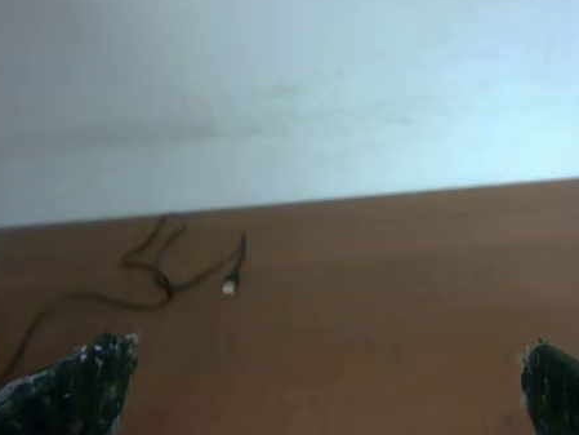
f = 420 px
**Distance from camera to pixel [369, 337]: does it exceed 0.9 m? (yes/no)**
No.

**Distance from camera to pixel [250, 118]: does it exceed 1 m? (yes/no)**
No.

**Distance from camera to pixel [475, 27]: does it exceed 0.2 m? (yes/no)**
Yes.

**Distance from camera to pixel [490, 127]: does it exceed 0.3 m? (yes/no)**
Yes.

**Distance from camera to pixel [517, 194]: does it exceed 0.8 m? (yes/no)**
No.

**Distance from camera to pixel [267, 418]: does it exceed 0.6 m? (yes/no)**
No.

